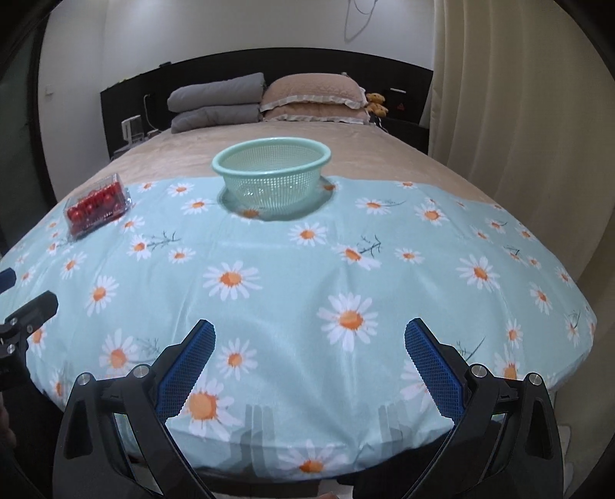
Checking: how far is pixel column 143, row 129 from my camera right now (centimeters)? 141.0 centimeters.
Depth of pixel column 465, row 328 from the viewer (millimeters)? 197 millimeters.
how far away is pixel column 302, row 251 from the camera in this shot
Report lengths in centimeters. 29.8 centimeters.
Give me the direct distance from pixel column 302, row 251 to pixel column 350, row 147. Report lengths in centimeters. 58.5 centimeters.
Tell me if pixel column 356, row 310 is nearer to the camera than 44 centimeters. Yep.
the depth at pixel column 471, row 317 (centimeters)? 20.4 centimeters.
